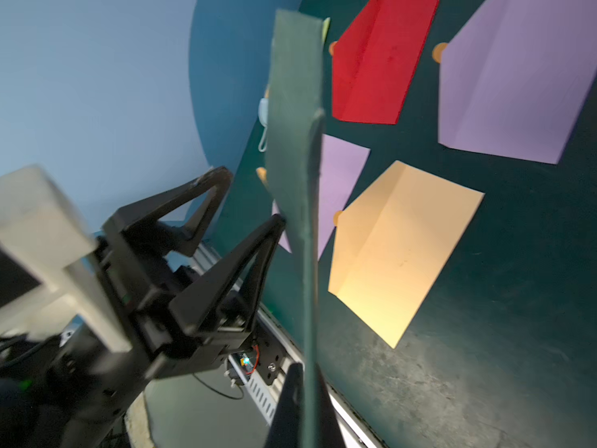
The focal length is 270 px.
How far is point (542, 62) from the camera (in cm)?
31.9
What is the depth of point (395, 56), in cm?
45.1
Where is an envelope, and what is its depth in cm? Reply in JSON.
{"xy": [403, 226], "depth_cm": 39.3}
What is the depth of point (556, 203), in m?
0.290
